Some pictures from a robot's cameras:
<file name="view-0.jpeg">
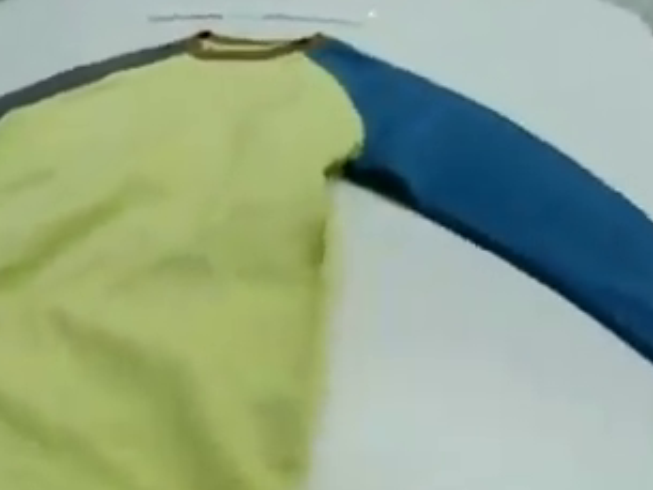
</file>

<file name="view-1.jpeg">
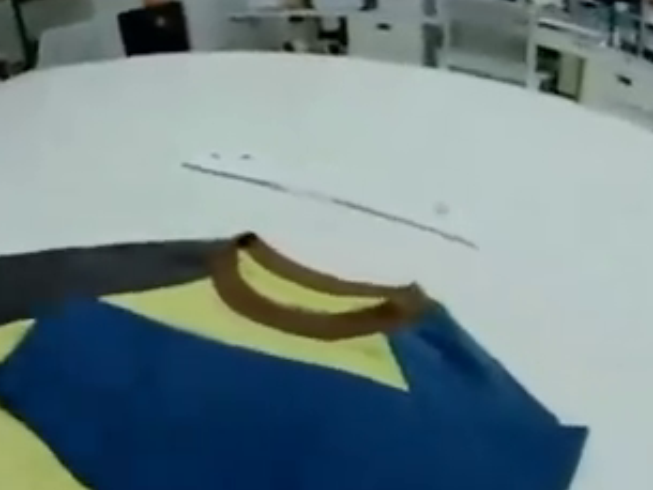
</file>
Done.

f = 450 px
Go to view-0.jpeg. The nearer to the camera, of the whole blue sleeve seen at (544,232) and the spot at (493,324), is the spot at (493,324).
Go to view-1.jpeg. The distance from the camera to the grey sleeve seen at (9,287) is 0.282 meters.
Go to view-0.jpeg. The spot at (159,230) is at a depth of 0.224 meters.
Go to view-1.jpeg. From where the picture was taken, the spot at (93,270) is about 0.296 meters away.
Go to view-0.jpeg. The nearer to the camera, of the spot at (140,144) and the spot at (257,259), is the spot at (257,259).
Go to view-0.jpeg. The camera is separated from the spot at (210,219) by 0.226 meters.
